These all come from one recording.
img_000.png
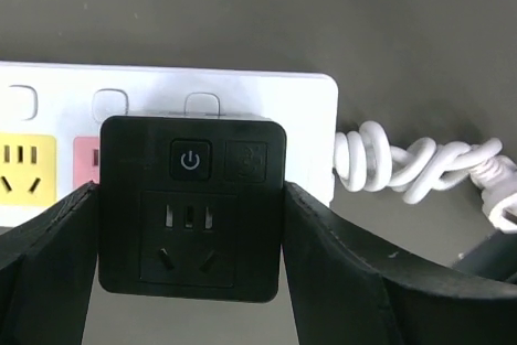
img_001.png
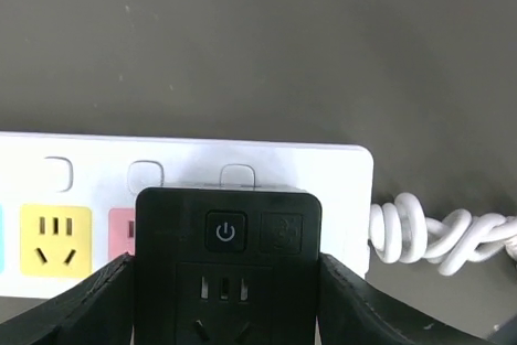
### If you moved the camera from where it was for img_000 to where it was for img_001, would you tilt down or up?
Up.

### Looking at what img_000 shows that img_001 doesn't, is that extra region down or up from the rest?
Down.

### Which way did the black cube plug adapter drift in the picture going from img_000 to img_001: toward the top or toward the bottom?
Toward the bottom.

